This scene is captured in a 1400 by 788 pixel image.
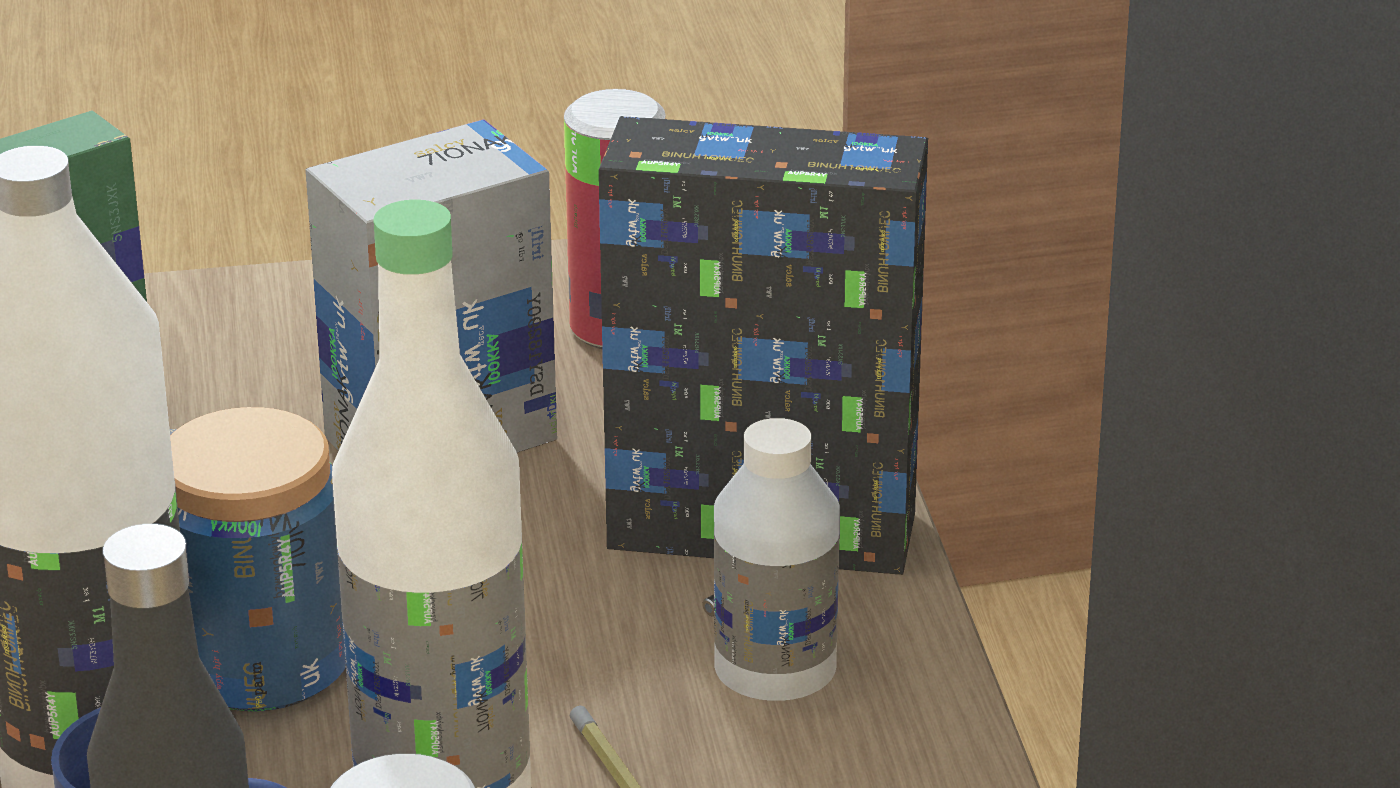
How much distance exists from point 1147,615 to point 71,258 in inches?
33.57

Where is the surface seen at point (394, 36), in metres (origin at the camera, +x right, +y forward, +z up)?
(-0.383, 4.266, 0.449)

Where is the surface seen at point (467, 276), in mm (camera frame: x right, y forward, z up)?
(-114, 1669, 58)

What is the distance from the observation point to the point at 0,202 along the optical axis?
4.394ft

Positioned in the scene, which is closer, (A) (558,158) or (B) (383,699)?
(B) (383,699)

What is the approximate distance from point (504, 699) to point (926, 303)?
1671 mm

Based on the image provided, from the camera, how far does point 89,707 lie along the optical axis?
1.427m

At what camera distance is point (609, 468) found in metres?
1.637

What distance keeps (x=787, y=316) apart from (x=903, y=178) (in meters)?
0.088

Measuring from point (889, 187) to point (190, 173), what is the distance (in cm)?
251.6

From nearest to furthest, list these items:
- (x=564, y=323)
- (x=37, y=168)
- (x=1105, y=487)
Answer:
(x=37, y=168) → (x=564, y=323) → (x=1105, y=487)

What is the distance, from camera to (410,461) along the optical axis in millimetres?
1348

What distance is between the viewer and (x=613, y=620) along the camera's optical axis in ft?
5.288

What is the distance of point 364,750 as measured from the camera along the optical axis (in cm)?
142.9

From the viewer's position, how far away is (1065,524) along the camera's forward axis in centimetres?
321.5

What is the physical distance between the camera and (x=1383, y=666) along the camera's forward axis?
5.223 ft

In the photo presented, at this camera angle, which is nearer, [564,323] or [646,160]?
[646,160]

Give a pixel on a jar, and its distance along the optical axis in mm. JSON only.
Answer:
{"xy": [260, 554], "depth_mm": 1501}
